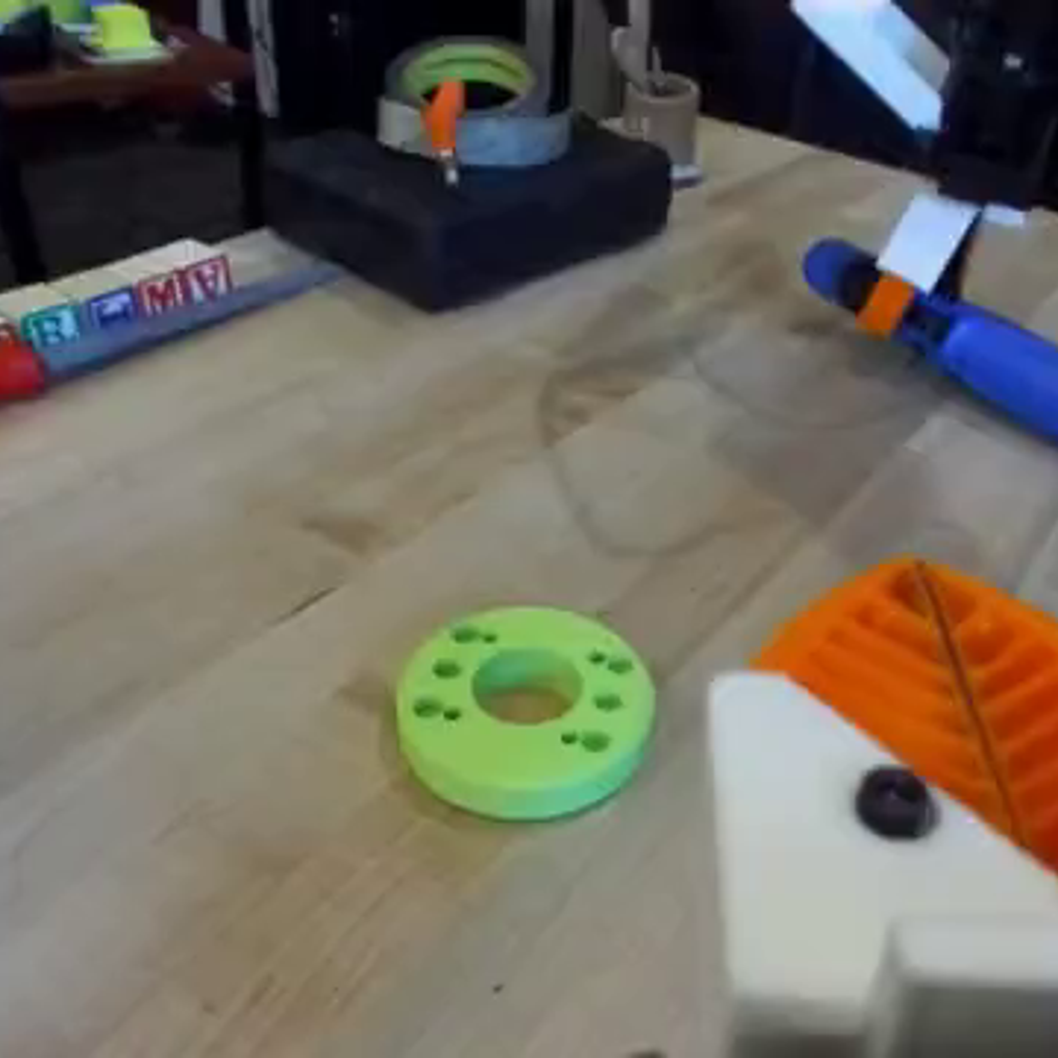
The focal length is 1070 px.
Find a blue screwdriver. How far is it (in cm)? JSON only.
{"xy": [1050, 386], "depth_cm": 56.4}
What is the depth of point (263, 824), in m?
0.340
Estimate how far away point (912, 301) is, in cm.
57.7
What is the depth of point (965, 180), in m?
0.530
